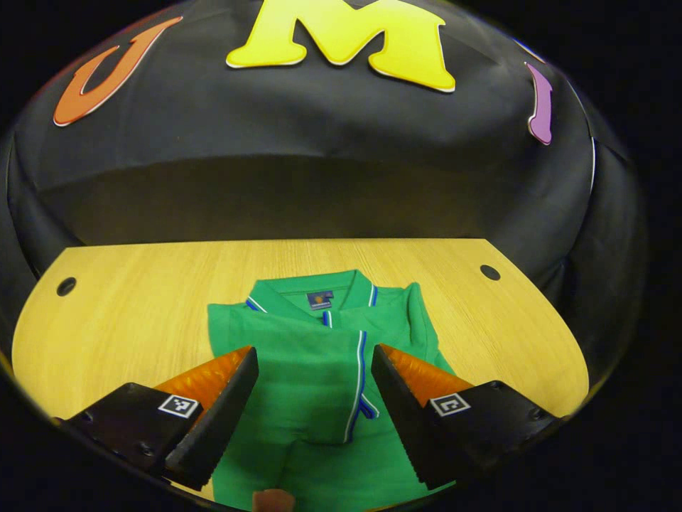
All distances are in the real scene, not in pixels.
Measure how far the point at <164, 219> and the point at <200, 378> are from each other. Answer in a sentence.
They're about 33.4cm apart.
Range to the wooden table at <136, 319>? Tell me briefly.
Somewhere near 19.2cm.
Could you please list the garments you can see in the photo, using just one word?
Shirt
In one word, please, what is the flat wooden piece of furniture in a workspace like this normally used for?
Working
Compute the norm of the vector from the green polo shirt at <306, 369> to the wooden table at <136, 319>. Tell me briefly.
Estimated: 23.3cm.
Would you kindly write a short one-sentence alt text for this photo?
A green polo shirt lies partly folded on a light wooden table between two black and orange gripper fingers.
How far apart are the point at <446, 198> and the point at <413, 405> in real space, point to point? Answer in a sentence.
It comes to 40.1cm.
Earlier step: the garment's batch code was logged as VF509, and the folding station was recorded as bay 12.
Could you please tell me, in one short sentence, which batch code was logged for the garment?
The batch code logged for the garment was VF509.
